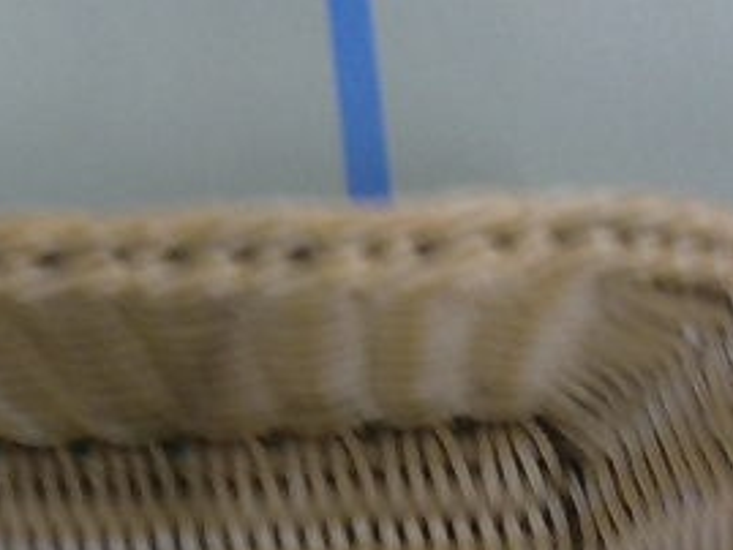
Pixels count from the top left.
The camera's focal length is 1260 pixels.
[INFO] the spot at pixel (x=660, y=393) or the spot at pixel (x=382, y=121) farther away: The spot at pixel (x=382, y=121)
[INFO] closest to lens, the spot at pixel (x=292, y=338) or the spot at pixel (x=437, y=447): The spot at pixel (x=292, y=338)
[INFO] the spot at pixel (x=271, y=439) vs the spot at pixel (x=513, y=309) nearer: The spot at pixel (x=513, y=309)
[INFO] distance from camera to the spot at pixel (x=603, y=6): 300mm
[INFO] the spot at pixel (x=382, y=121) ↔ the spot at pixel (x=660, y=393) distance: 94mm
